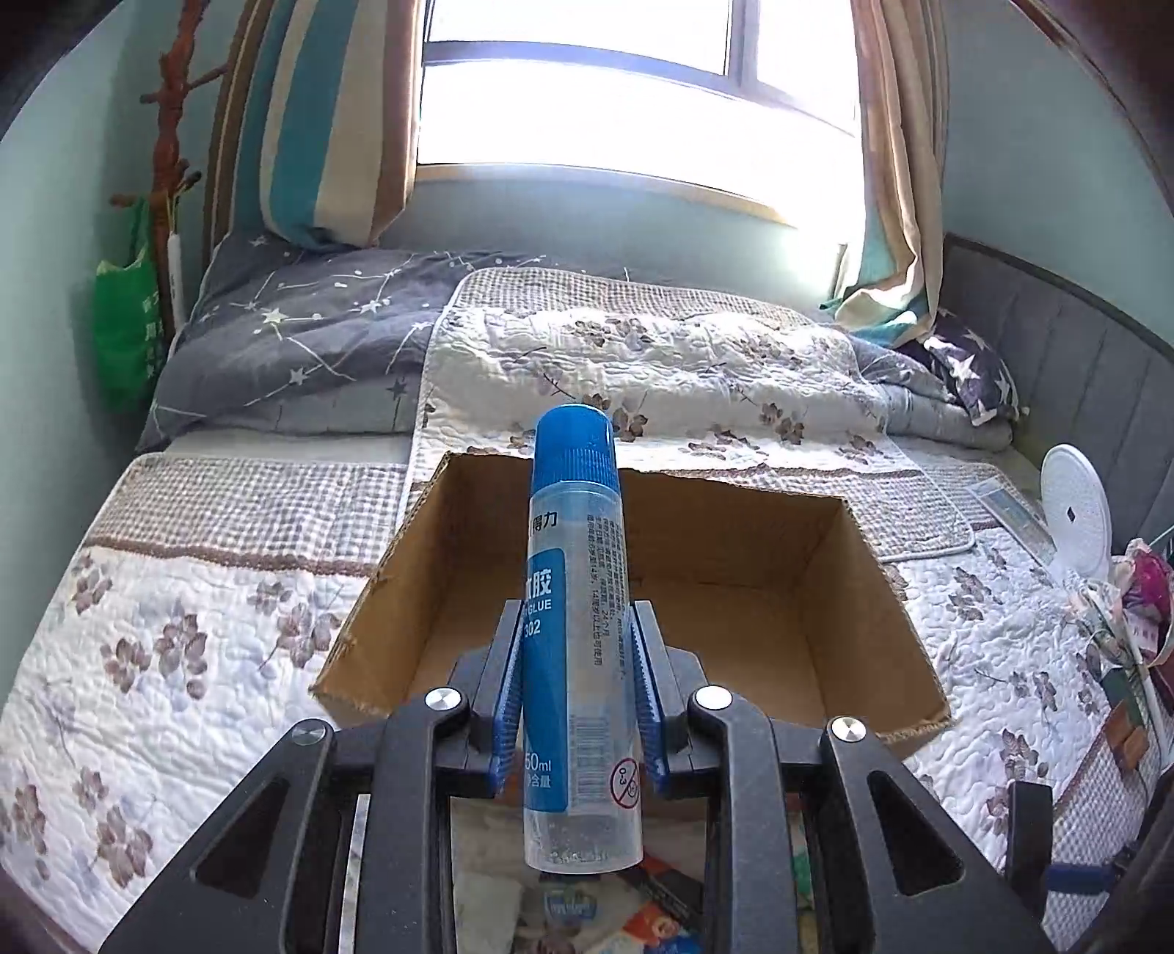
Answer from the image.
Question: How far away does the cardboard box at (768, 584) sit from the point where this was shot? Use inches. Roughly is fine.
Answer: 16 inches.

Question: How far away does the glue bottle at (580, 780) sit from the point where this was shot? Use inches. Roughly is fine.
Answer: 3 inches.

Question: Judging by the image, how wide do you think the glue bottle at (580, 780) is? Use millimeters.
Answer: 25 millimeters.

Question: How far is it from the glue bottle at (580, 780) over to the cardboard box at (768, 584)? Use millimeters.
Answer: 366 millimeters.

